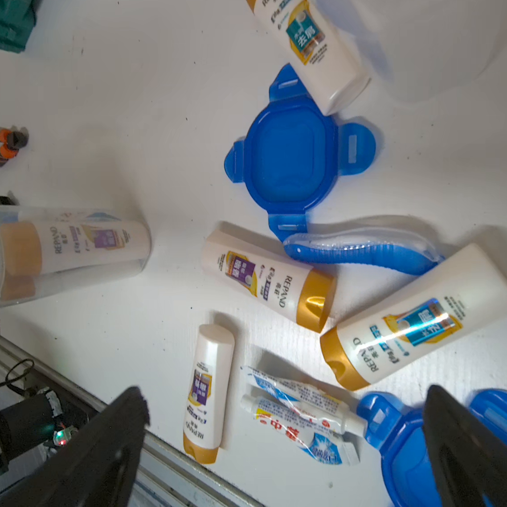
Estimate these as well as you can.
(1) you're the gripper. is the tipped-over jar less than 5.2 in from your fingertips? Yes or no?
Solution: No.
